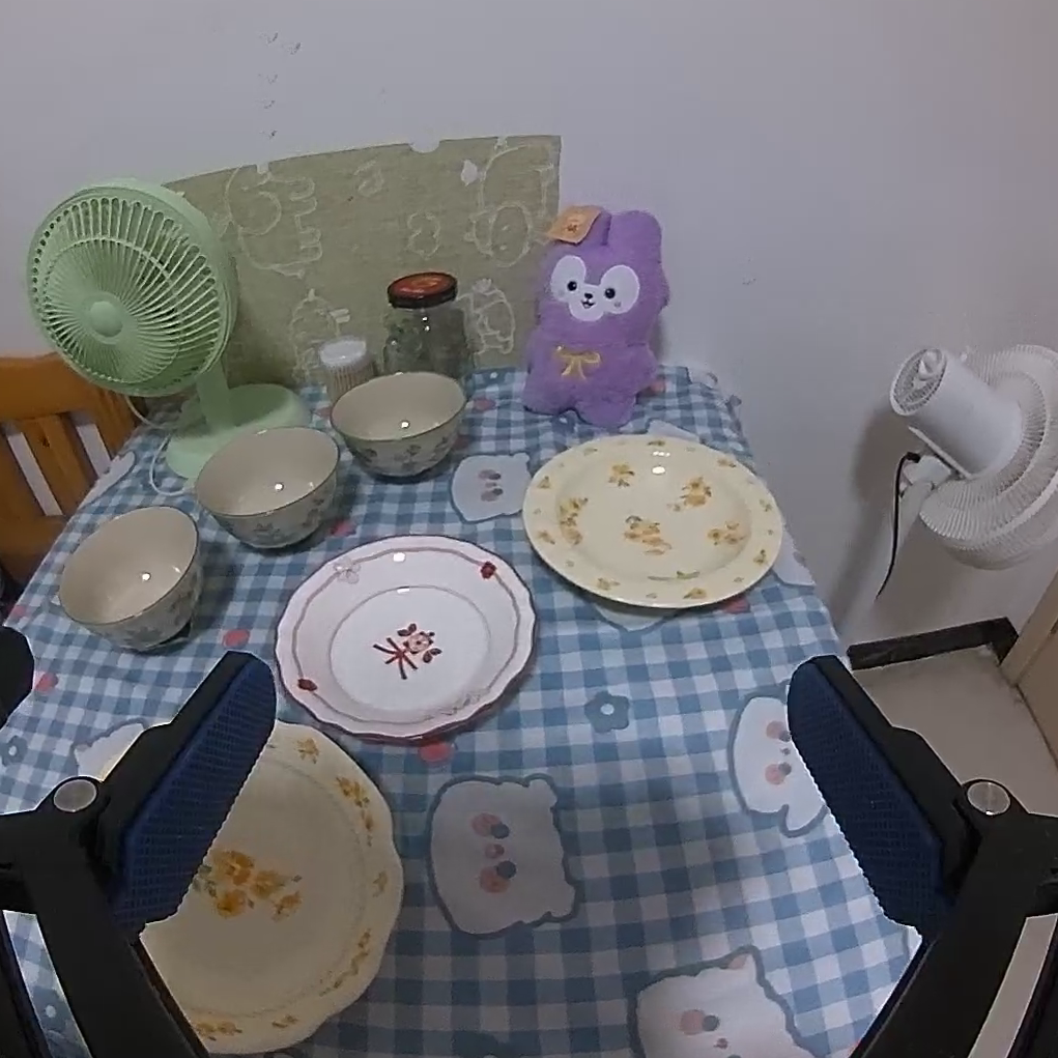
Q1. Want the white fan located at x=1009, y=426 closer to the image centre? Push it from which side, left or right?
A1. right

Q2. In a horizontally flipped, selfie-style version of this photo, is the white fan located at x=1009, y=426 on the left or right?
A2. left

